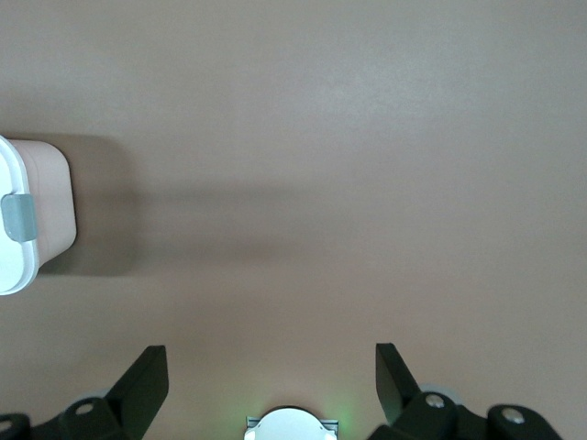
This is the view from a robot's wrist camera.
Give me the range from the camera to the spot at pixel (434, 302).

63.8 cm or so.

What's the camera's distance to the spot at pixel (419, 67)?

54.4 cm from the camera.

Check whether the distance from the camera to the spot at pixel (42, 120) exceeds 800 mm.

nope

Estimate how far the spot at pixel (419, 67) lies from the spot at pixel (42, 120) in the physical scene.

About 62.3 cm, straight-line.

